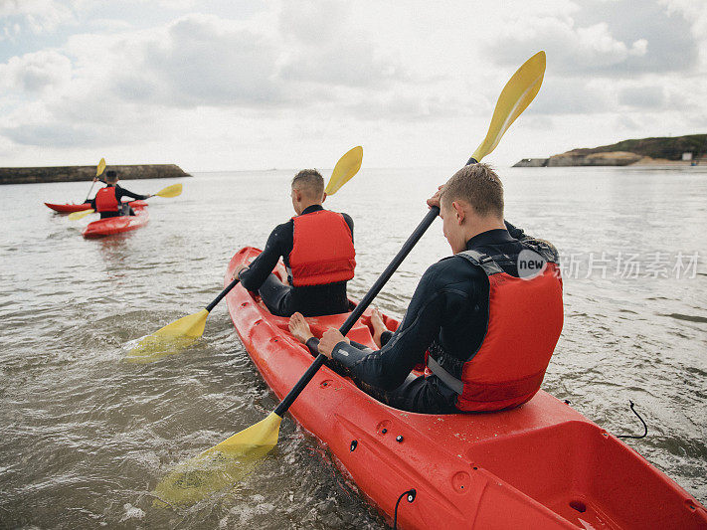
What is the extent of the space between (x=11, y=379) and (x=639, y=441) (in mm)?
5513

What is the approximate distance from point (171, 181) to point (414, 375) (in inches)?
3077

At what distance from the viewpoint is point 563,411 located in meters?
2.27

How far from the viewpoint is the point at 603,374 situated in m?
4.11

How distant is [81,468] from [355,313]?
218cm

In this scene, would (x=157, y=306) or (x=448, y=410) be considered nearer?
(x=448, y=410)

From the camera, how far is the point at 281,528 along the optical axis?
2374 mm

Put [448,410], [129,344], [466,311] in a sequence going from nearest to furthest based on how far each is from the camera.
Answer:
1. [466,311]
2. [448,410]
3. [129,344]

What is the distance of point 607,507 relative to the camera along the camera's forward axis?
204cm

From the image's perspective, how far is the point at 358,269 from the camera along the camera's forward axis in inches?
326

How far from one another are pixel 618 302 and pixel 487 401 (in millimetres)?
5010

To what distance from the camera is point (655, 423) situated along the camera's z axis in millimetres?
3347

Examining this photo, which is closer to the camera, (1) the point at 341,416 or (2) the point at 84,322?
(1) the point at 341,416

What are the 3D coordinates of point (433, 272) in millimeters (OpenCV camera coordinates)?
(353, 36, 1875)

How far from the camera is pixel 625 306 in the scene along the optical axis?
5.89 metres

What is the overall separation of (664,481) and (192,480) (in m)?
2.60

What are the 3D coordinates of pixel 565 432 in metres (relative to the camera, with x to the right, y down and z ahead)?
(1.06, 0.84, 2.14)

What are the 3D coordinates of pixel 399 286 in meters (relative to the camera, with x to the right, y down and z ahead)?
(0.77, 0.37, 7.09)

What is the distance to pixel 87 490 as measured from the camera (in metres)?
2.64

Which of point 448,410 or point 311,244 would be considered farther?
point 311,244

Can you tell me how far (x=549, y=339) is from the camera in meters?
2.00

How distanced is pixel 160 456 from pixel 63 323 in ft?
11.6

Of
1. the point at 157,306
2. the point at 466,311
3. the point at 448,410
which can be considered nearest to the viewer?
the point at 466,311
